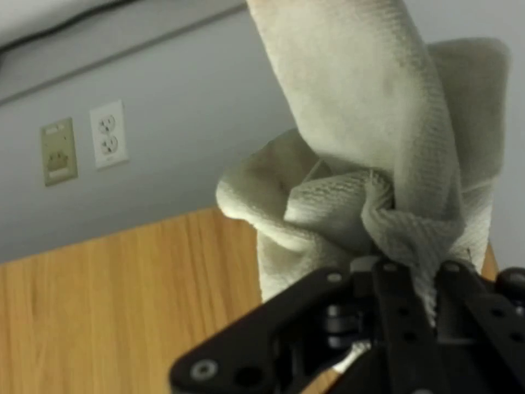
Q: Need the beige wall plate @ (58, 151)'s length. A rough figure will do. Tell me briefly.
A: The longest measurement of the beige wall plate @ (58, 151) is around 0.12 m.
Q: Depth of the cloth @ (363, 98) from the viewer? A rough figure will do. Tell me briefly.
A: Looking through the camera, the cloth @ (363, 98) is about 0.15 m away.
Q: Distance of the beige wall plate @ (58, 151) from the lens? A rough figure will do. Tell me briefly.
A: The beige wall plate @ (58, 151) lies at roughly 0.74 m from the camera.
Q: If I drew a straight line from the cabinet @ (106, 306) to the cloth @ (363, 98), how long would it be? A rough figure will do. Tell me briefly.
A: The distance of the cabinet @ (106, 306) from the cloth @ (363, 98) is about 0.19 m.
